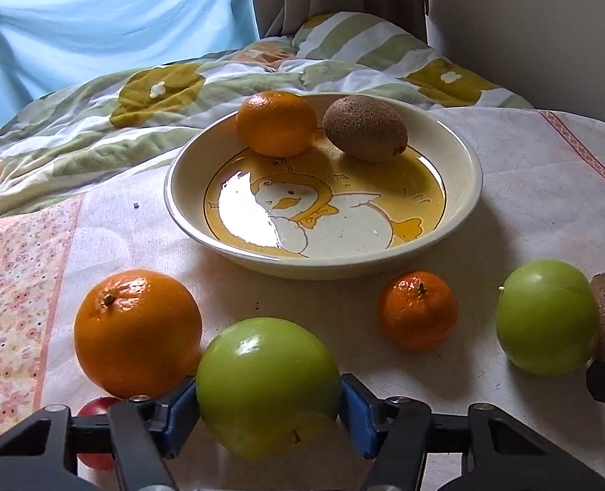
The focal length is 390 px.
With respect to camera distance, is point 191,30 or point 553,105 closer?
point 553,105

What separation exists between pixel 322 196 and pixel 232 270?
0.258 ft

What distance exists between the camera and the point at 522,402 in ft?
0.487

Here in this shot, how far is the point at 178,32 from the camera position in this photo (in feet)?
4.146

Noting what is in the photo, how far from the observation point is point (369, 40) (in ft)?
3.172

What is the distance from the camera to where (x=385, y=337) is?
182 millimetres

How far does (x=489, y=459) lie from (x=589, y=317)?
0.105 m

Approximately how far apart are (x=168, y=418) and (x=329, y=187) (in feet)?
0.636

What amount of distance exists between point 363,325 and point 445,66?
0.898m

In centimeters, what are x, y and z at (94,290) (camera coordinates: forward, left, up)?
(15.7, 9.4, -1.8)

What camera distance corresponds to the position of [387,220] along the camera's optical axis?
23.3 centimetres

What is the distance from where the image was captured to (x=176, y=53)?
4.272 feet

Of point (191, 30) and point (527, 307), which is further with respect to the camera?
point (191, 30)

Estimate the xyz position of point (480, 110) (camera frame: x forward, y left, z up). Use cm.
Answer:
(35.6, -18.5, 14.5)

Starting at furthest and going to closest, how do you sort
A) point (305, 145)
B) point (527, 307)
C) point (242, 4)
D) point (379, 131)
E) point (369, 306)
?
point (242, 4) > point (305, 145) > point (379, 131) > point (369, 306) > point (527, 307)

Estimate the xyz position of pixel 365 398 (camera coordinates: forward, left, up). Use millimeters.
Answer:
(111, -20, -46)

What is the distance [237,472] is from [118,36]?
5.045 feet

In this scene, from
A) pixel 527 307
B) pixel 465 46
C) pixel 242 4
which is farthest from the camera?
pixel 242 4

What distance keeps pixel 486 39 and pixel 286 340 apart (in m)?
1.245

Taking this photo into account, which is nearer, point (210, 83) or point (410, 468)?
point (410, 468)

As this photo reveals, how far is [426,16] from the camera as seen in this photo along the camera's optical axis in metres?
1.223

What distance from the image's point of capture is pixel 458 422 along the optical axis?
0.300 ft

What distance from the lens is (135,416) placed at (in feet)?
0.283
